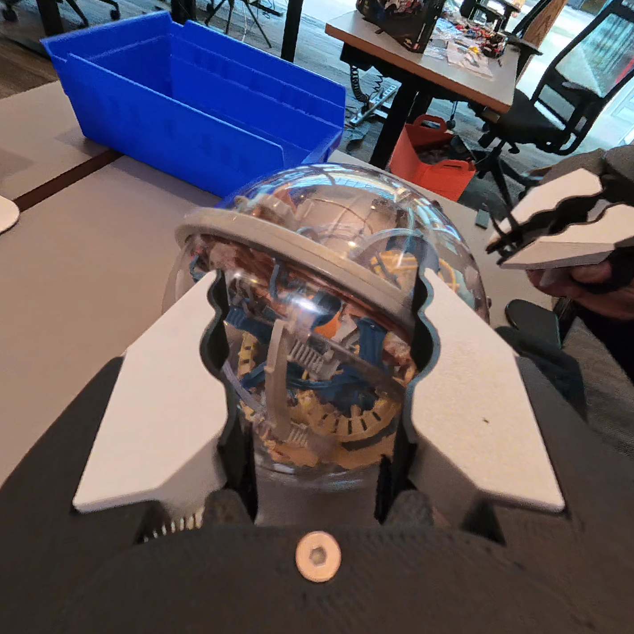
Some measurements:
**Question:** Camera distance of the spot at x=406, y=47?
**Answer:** 1.376 m

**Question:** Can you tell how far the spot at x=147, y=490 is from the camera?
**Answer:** 0.062 m

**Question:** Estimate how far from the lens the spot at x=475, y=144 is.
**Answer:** 2.599 m

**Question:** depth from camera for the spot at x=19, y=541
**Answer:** 0.056 m

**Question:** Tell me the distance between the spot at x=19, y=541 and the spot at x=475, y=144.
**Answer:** 3.107 m

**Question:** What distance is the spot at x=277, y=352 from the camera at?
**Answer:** 0.142 m

